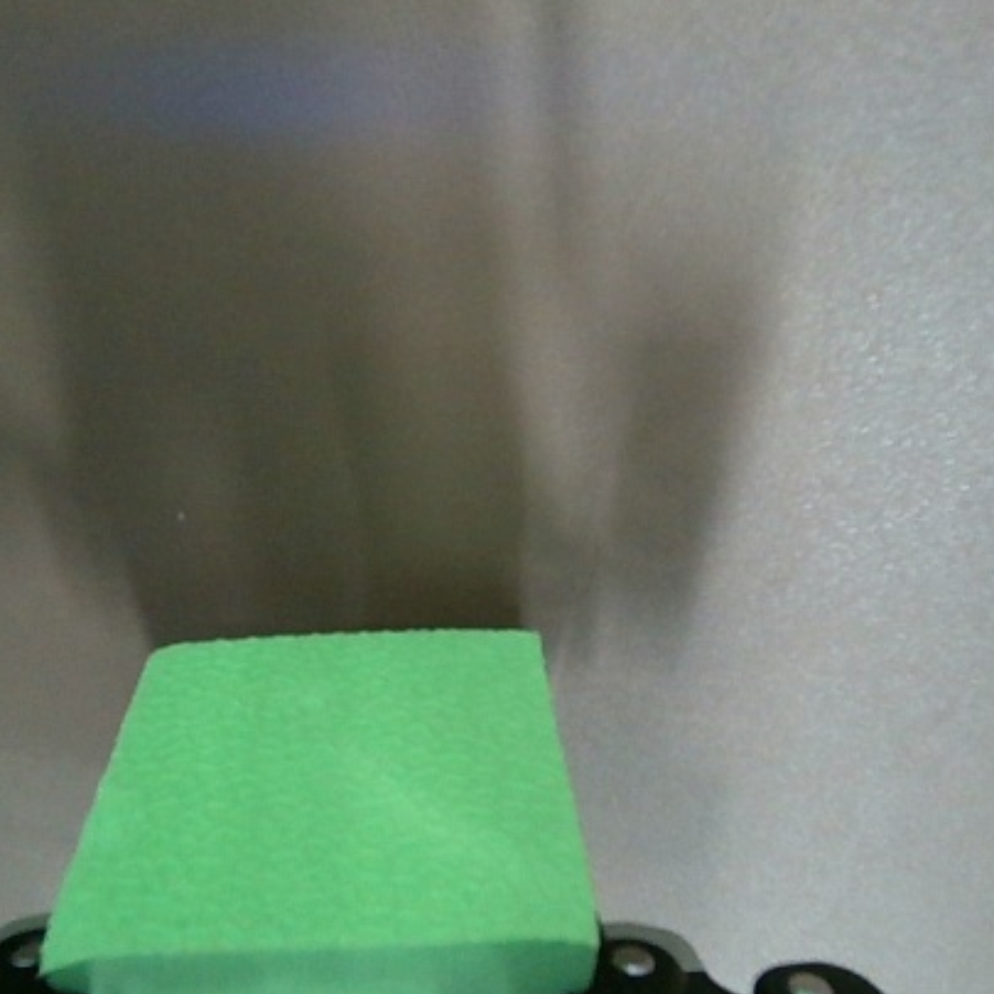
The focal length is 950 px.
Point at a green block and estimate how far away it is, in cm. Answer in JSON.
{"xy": [322, 914], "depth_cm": 10.3}
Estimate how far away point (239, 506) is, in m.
0.158
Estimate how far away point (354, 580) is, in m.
0.161
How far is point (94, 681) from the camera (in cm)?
18.6
